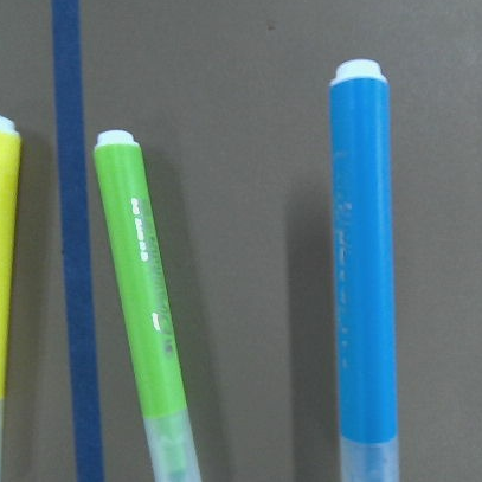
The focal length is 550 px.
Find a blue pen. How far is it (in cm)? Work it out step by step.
Position in the image: (364, 278)
Edge pixels: (335, 301), (393, 300)
Apparent span = sqrt((393 - 335)^2 + (301 - 300)^2) = 58 px
Actual span ≈ 1.5 cm
Distance from the camera = focal length * actual span / apparent span = 550 * 1.5 / 58 = 14.2 cm
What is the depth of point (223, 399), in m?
0.193
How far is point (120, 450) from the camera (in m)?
0.193
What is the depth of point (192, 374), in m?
0.193
